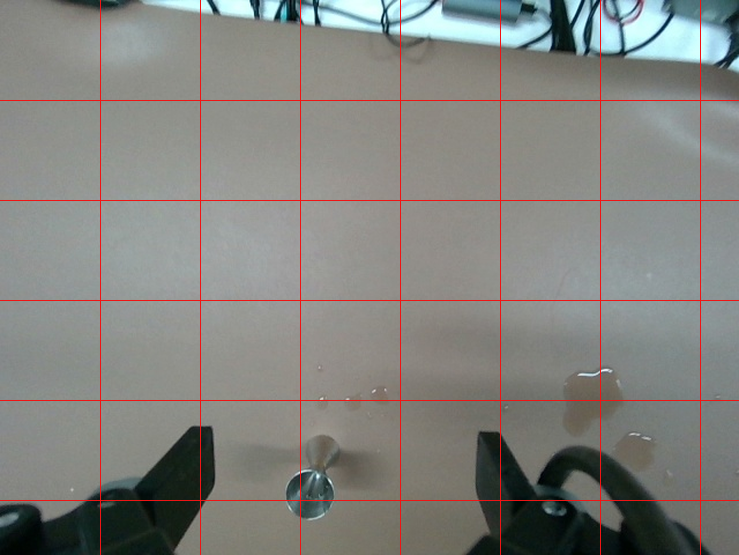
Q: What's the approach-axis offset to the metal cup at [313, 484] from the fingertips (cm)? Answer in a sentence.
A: Looking down the gripper's axis, the fingertips are behind the metal cup at [313, 484] by 27.8 centimetres.
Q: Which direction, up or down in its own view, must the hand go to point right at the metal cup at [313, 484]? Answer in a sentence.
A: In my own camera frame, to point at the metal cup at [313, 484] I have to go down.
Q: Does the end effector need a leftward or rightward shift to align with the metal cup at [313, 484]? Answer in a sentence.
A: Horizontally, the metal cup at [313, 484] is offset from the gripper to the left.
